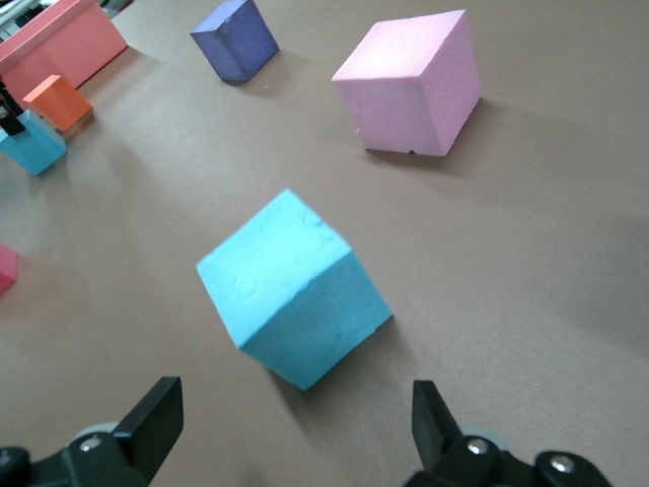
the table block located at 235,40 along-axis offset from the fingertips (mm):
295
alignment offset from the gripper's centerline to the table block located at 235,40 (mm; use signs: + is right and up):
[-86, 252]
